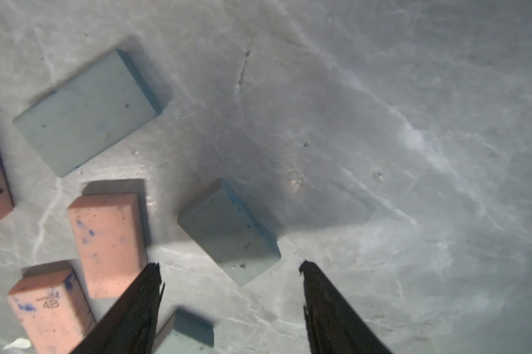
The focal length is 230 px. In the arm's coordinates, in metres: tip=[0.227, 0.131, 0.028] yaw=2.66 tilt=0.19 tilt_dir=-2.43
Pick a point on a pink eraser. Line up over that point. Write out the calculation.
Pink eraser: at (109, 243)
Where the gripper would land: (231, 255)
Offset right in the image ≈ -0.051 m
Offset up in the image ≈ 0.009 m
Image right, in the arm's axes = (cos(yaw), sin(yaw)) = (cos(2.66), sin(2.66)) = (-0.886, 0.463)
Image up, in the arm's axes = (-sin(yaw), cos(yaw)) = (-0.463, -0.886)
Move = offset right * image right + offset up * image up = -0.051 * (-0.886, 0.463) + 0.009 * (-0.463, -0.886) = (0.041, -0.032) m
Target = tip + move = (0.227, 0.131) + (0.041, -0.032) = (0.268, 0.099) m
Length of the move = sqrt(0.041^2 + (-0.032)^2) = 0.052 m
Lined up before moving (within 0.02 m)? 0.052 >= 0.02, so no
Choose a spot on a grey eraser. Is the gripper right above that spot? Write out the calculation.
Grey eraser: at (227, 232)
Where the gripper would land: (231, 255)
Offset right in the image ≈ -0.002 m
Offset up in the image ≈ 0.012 m
Image right, in the arm's axes = (cos(yaw), sin(yaw)) = (cos(2.66), sin(2.66)) = (-0.886, 0.463)
Image up, in the arm's axes = (-sin(yaw), cos(yaw)) = (-0.463, -0.886)
Move = offset right * image right + offset up * image up = -0.002 * (-0.886, 0.463) + 0.012 * (-0.463, -0.886) = (-0.004, -0.012) m
Target = tip + move = (0.227, 0.131) + (-0.004, -0.012) = (0.223, 0.119) m
Length of the move = sqrt((-0.004)^2 + (-0.012)^2) = 0.013 m
Lined up (within 0.02 m)? 0.013 < 0.02, so yes
